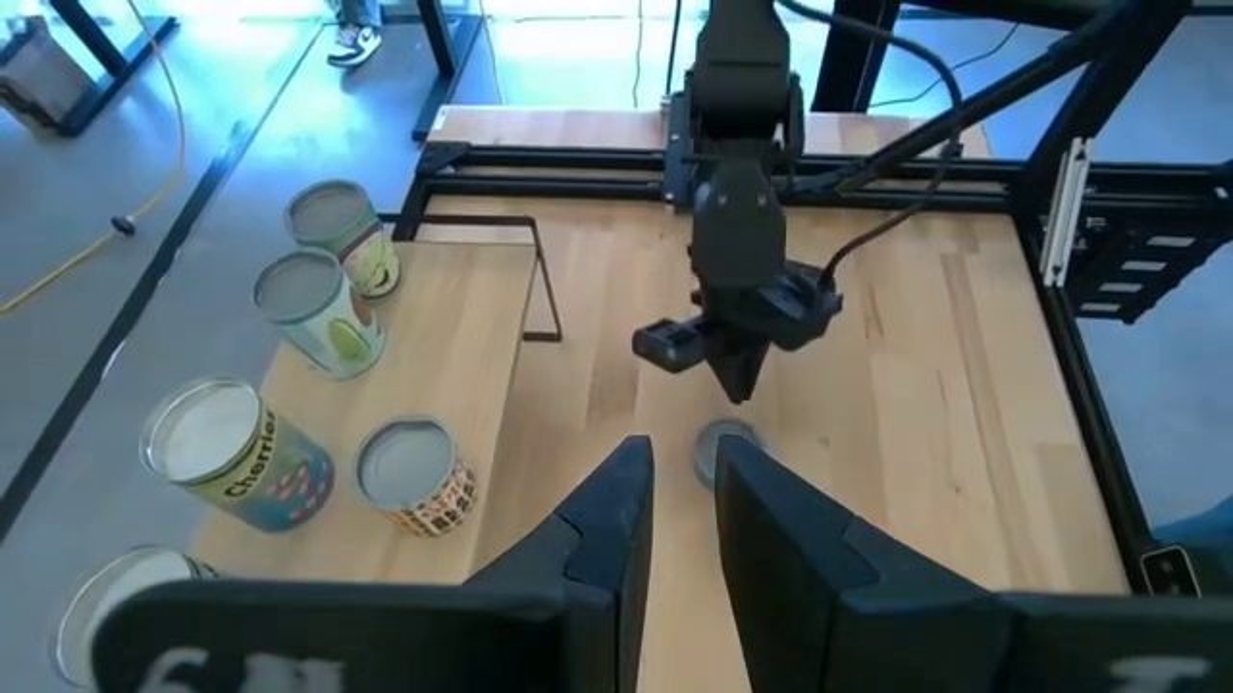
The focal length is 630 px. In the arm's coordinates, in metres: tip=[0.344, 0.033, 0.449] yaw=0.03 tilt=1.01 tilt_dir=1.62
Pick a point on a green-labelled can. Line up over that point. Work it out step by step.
Green-labelled can: at (332, 218)
Going straight down, the gripper lands: below the picture
Gap right in the picture ~ -0.238 m
Gap up in the picture ~ 0.319 m
Picture right, in the arm's axes = (cos(yaw), sin(yaw)) = (cos(0.03), sin(0.03)) = (1.000, 0.030)
Picture up, in the arm's axes = (-sin(yaw), cos(yaw)) = (-0.030, 1.000)
Move = gap right * picture right + gap up * picture up = -0.238 * (1.000, 0.030) + 0.319 * (-0.030, 1.000) = (-0.248, 0.312) m
Goal = tip + move = (0.344, 0.033) + (-0.248, 0.312) = (0.096, 0.345) m
Distance to move = sqrt((-0.248)**2 + 0.312**2) = 0.399 m
Lined up already (within 0.02 m)? 0.399 >= 0.02, so no
